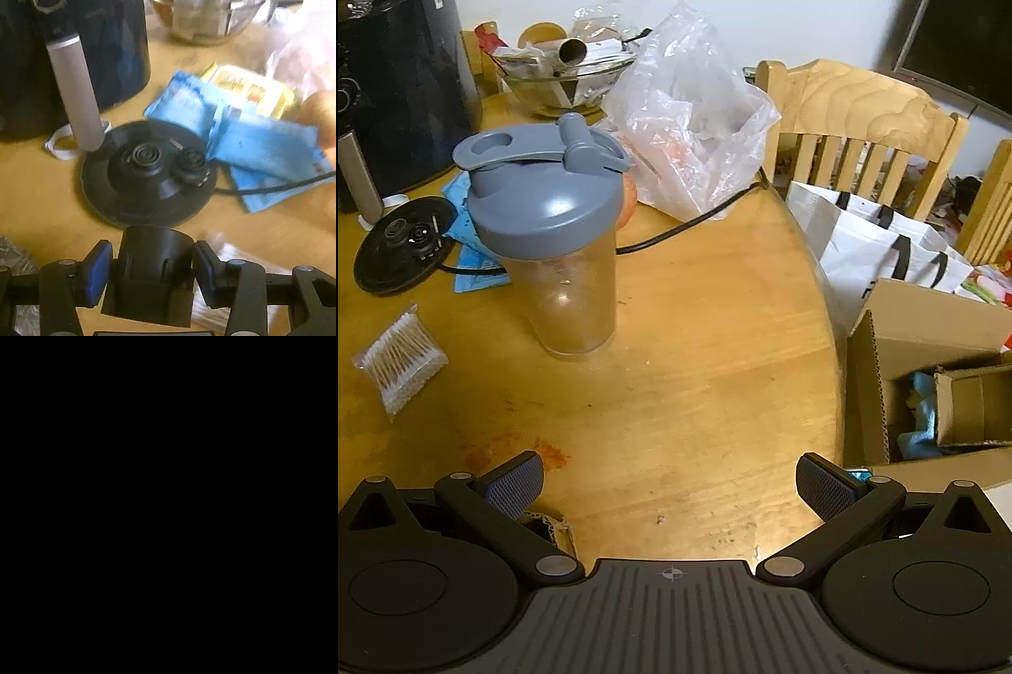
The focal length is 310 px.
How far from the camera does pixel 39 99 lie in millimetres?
340

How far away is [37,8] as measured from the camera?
0.243 metres

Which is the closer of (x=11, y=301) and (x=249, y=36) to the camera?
(x=11, y=301)

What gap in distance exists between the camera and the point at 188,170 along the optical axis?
12.31 inches

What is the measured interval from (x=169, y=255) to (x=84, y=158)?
0.773ft

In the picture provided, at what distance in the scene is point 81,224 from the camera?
12.25 inches

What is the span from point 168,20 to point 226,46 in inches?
4.76

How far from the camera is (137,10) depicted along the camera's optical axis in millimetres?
345

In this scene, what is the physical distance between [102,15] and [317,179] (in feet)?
0.964

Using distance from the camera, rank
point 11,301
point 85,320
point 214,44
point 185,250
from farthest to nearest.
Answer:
1. point 214,44
2. point 85,320
3. point 185,250
4. point 11,301

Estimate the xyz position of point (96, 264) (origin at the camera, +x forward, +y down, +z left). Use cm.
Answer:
(11.0, 3.6, 2.7)

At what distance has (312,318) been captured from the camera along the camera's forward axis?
64 millimetres

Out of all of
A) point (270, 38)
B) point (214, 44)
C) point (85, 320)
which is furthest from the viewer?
point (214, 44)

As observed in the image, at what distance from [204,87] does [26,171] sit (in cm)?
24.9

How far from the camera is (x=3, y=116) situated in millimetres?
345

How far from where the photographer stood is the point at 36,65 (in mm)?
303

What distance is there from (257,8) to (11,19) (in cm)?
39.6

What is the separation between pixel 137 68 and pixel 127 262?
32.5cm

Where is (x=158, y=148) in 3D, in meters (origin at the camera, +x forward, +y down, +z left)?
(0.322, -0.020, 0.009)

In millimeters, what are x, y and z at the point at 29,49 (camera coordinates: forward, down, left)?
(283, -125, 143)

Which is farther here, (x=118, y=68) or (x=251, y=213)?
(x=118, y=68)

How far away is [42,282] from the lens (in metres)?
0.083

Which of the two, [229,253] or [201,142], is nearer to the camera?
[229,253]
